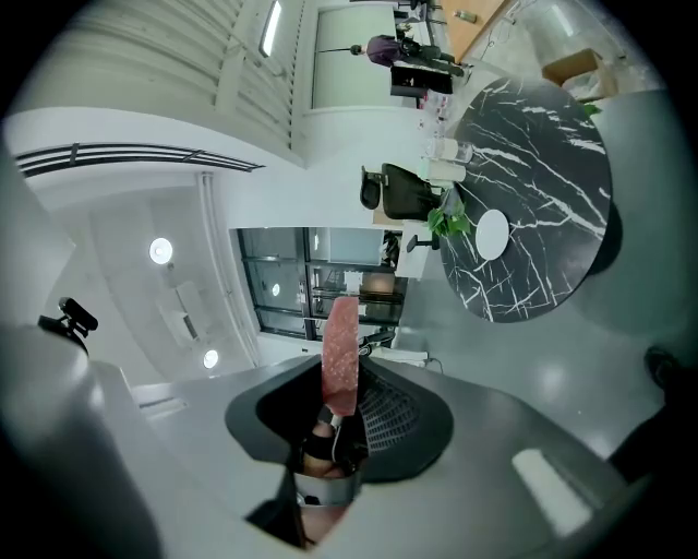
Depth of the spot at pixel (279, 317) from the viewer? 199.2 in.
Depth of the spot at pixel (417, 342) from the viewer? 113.6 in.
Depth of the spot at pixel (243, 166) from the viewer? 101.0 in.
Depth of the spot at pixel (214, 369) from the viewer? 149.3 in.
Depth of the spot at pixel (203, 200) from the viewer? 111.5 in.
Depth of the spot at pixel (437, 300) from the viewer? 86.7 in.
